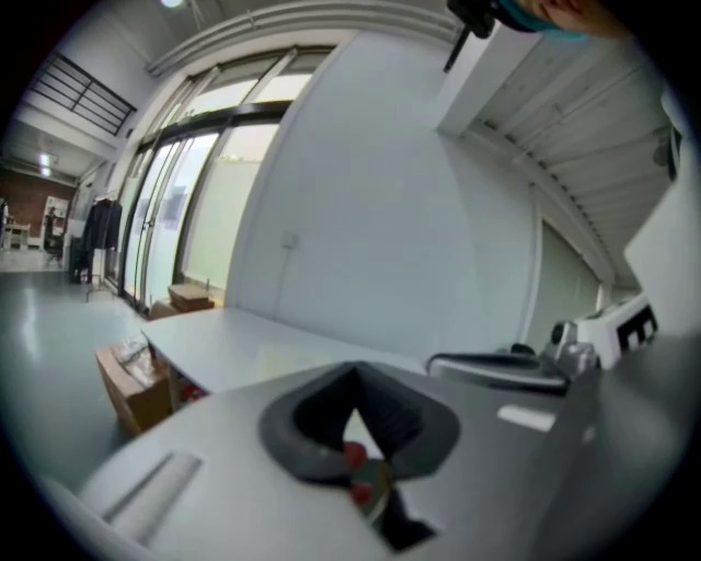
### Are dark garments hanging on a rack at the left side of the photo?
Yes, dark garments are hanging on a rack there.

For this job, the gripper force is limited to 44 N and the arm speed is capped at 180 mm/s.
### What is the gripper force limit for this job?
The gripper force limit for this job is 44 N.

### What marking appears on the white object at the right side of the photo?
The white object bears a black and white block pattern.

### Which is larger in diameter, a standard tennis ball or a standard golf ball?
A standard tennis ball is larger in diameter than a standard golf ball.

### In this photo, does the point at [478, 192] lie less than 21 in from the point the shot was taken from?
No.

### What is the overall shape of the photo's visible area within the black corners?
Roughly circular

